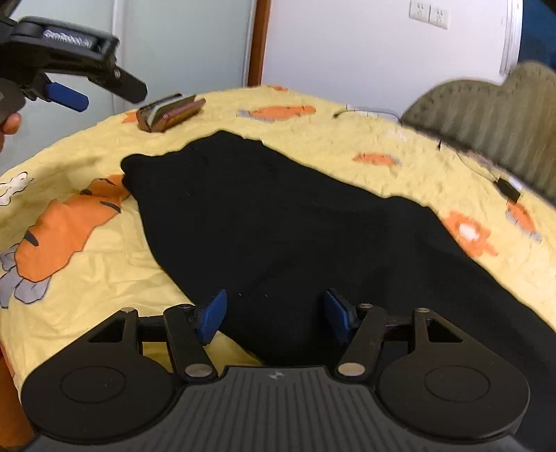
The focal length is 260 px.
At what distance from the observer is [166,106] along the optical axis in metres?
0.363

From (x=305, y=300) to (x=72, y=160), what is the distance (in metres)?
0.400

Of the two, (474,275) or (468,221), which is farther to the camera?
(468,221)

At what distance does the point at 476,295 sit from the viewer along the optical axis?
159mm

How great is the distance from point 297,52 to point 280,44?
0.101m

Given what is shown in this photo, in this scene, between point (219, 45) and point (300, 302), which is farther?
point (219, 45)

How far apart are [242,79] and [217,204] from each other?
47.80 inches

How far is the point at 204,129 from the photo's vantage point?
412 mm

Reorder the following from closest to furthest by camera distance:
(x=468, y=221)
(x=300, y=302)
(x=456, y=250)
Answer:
(x=300, y=302)
(x=456, y=250)
(x=468, y=221)

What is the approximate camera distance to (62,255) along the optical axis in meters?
0.169

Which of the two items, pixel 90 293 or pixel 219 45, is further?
pixel 219 45

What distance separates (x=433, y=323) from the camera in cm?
8.0

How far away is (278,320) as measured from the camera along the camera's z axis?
13.7cm

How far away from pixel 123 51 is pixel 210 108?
18.03 inches

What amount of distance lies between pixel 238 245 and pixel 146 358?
0.126 meters

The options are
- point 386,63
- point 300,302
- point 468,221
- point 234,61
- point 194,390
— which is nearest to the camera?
point 194,390

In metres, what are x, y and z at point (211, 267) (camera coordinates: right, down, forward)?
(-0.043, 0.020, 0.164)

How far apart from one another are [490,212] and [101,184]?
583 millimetres

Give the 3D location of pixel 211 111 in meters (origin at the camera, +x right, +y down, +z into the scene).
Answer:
(-0.143, -0.266, 0.501)

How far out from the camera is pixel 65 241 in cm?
18.1

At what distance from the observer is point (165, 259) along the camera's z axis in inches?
6.97

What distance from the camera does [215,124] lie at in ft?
1.424

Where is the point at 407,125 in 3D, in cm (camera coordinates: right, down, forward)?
(56.2, -48.2, 96.1)
